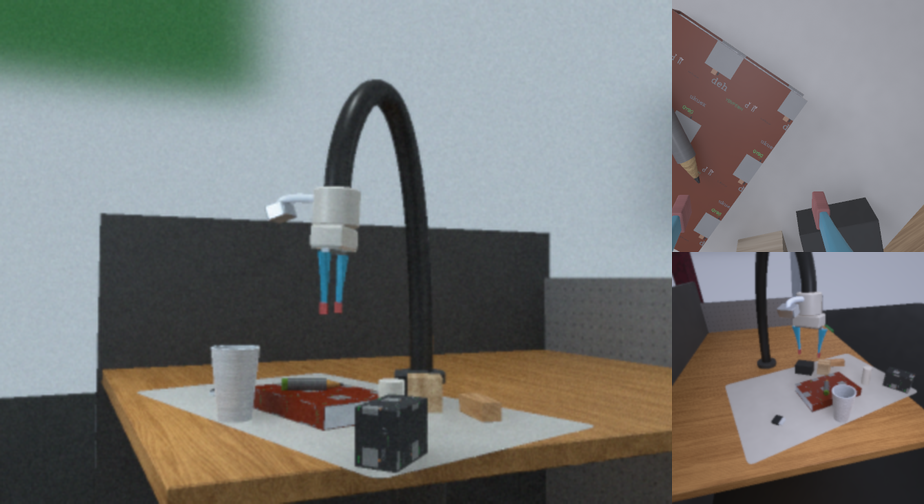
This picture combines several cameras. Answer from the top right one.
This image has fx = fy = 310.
Guess how far the box seen at (x=853, y=230) is from the lens.
=> 287 millimeters.
Guess how far the marker seen at (x=672, y=130) is from the lens.
=> 241 millimeters.
Guess how far point (x=690, y=243) is from the lens.
=> 292 millimeters.
Guess how far the book seen at (x=713, y=120) is from the lens.
=> 259 millimeters.
Guess how far point (x=869, y=63) is from the lens.
=> 287 millimeters.
